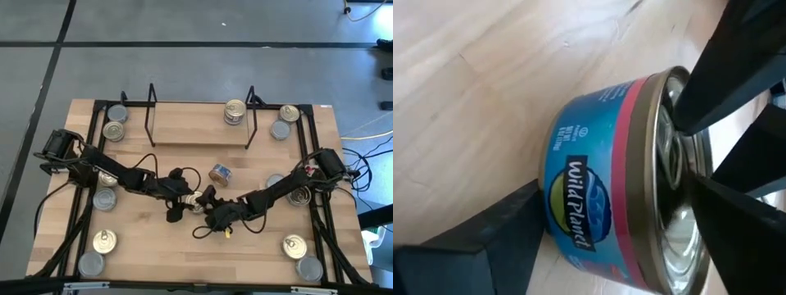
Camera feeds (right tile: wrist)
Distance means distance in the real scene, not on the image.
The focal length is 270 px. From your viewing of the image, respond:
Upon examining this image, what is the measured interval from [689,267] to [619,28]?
0.12m

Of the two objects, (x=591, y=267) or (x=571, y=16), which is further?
(x=571, y=16)

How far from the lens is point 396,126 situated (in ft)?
0.23

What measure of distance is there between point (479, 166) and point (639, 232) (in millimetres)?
55

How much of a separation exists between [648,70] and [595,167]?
10.9 centimetres

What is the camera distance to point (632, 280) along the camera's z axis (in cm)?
8.7

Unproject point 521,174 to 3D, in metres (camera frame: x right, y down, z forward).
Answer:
(-0.025, 0.010, 0.099)

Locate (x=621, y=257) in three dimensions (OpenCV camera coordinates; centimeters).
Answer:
(1.0, 3.4, 8.3)

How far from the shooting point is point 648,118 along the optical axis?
0.08 meters

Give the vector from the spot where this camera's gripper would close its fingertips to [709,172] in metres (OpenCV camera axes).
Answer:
(0.048, -0.007, 0.021)

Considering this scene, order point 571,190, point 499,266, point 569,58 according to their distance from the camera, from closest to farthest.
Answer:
point 499,266
point 571,190
point 569,58

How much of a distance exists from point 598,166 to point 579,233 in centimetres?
2.4

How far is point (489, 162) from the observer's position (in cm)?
9.0

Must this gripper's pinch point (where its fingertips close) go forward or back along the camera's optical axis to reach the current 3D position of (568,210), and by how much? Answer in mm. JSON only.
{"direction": "back", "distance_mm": 21}

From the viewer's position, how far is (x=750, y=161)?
129 millimetres

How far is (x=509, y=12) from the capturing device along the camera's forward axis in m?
0.10

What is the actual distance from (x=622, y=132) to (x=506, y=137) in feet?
0.14

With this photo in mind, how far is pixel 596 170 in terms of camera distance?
83 mm

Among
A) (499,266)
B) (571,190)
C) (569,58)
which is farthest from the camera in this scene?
(569,58)

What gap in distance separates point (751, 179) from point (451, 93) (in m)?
0.13

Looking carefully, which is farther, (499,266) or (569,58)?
(569,58)

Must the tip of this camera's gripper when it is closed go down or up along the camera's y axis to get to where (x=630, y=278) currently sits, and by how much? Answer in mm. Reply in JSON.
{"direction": "down", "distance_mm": 24}

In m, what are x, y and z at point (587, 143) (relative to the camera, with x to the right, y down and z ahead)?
(-0.001, -0.001, 0.087)

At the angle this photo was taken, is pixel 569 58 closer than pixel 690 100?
No

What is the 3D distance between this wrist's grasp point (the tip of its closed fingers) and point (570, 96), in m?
0.05

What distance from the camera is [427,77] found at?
0.253 ft

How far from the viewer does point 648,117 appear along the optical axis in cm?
7.9
